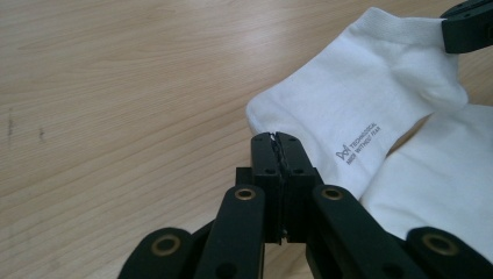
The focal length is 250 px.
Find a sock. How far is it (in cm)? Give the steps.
Pixel: (379, 79)
Opposite edges: (324, 50), (399, 135)
Apparent span = √((399 - 324)² + (135 - 50)²) = 113 px
Physical span ≈ 7.3 cm
Depth = focal length × physical span / apparent span = 250 × 7.3 / 113 = 16.2 cm
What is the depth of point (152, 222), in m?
0.158
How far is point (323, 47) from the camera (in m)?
0.257
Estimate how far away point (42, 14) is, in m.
0.276
